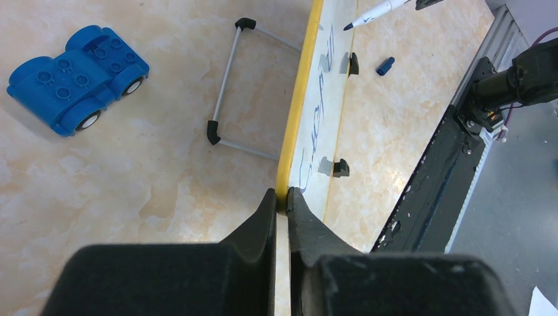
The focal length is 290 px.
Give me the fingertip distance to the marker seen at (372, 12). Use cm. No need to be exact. 15
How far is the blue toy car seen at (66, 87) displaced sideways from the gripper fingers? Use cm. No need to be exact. left 17
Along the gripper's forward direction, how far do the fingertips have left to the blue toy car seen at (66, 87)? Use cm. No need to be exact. 10
